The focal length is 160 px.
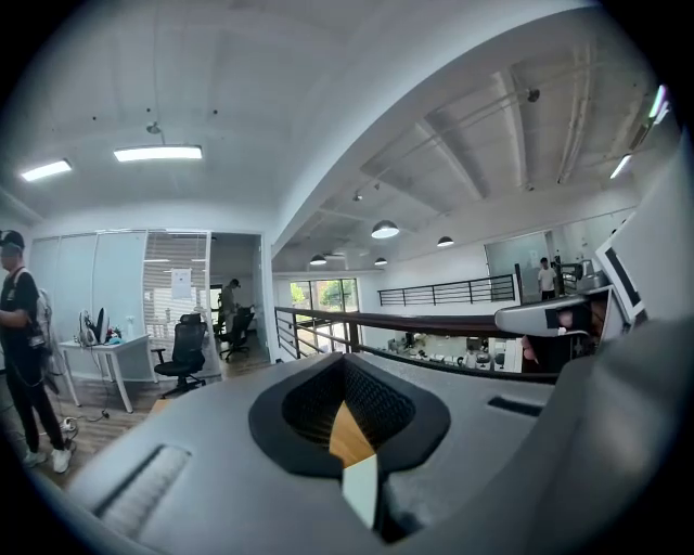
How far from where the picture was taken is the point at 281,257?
564.1cm

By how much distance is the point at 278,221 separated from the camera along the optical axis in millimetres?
2630

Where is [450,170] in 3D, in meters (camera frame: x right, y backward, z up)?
(2.575, -3.076, 2.505)

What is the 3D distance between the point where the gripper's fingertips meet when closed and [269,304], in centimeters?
290.1

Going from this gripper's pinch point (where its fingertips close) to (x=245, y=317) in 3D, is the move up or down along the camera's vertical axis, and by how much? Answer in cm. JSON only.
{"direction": "down", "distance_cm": 74.8}

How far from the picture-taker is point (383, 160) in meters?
2.83

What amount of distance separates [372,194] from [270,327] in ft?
12.46

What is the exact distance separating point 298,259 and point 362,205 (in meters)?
3.06

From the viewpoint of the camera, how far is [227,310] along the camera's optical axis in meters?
3.62

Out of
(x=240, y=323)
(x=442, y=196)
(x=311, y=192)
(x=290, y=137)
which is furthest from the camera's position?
(x=442, y=196)

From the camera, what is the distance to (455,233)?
17.092ft

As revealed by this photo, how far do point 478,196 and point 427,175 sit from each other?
2557 millimetres

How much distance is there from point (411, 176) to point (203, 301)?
15.845ft

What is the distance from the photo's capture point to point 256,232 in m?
2.67

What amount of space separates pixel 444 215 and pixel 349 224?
3.56 metres

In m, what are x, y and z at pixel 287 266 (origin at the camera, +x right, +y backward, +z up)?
(-1.976, -5.752, 0.346)

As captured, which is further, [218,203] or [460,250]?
[460,250]

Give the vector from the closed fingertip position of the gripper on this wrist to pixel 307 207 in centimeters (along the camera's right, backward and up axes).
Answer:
(-40.1, -162.8, 82.1)

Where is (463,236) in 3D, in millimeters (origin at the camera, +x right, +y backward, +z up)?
(4367, -5023, 1402)

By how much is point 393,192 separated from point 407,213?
1456 millimetres

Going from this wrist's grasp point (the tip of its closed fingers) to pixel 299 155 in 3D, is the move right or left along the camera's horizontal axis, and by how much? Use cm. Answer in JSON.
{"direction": "left", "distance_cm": 57.5}

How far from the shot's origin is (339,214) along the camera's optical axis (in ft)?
14.99

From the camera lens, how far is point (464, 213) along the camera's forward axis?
16.023 feet

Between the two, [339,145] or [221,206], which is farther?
[221,206]

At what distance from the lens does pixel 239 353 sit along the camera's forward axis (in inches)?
117.95

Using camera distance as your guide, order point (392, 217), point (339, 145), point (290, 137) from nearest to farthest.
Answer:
point (339, 145), point (290, 137), point (392, 217)

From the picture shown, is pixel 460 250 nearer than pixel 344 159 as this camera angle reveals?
No
